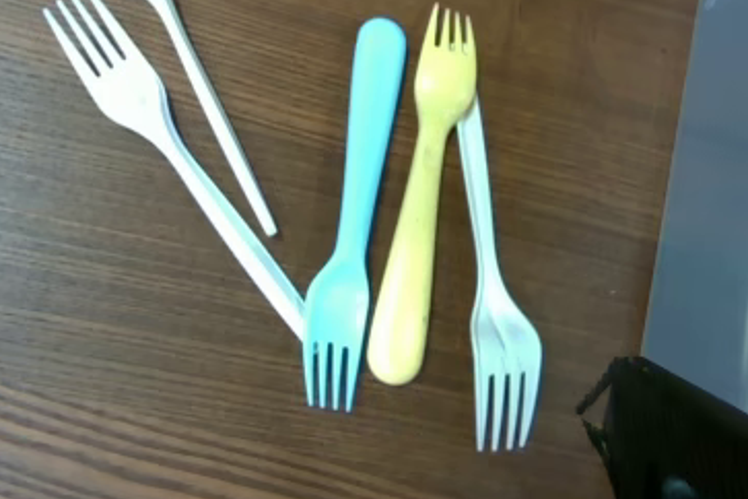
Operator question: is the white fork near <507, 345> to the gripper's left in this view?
No
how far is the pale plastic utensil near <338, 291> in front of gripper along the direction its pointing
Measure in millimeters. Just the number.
140
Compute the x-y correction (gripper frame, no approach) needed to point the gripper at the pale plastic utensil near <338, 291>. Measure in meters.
right 0.019, down 0.091
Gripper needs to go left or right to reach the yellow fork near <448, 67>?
right
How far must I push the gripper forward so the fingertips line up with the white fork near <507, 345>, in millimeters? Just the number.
131
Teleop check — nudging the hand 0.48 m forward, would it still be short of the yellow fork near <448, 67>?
No
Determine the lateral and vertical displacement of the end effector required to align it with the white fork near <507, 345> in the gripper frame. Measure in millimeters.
right 85, down 111
